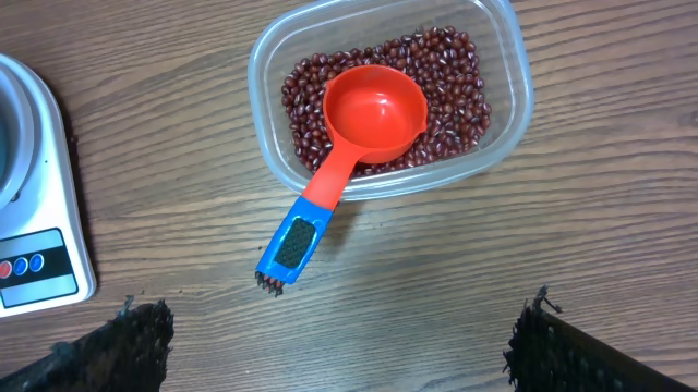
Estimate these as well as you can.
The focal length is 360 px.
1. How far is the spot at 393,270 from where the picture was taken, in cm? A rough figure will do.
Looks like 27 centimetres.
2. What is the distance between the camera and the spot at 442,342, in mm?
267 millimetres from the camera.
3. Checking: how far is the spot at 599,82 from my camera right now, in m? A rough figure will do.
Somewhere near 0.26 metres.
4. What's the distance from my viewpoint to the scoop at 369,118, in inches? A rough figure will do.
It's about 9 inches away.
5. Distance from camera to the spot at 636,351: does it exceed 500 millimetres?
No
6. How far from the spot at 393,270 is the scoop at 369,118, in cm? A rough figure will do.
~12 centimetres
